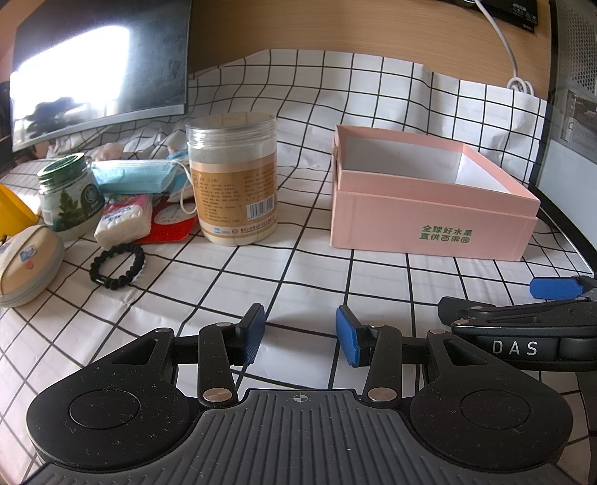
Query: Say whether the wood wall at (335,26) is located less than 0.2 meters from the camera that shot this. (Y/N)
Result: N.
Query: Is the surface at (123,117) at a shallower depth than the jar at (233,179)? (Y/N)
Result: N.
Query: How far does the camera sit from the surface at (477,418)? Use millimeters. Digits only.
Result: 44
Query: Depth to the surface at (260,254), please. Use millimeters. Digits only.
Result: 206
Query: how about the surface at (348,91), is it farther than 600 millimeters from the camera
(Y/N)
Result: N.
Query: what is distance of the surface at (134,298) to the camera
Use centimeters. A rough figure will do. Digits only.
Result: 17
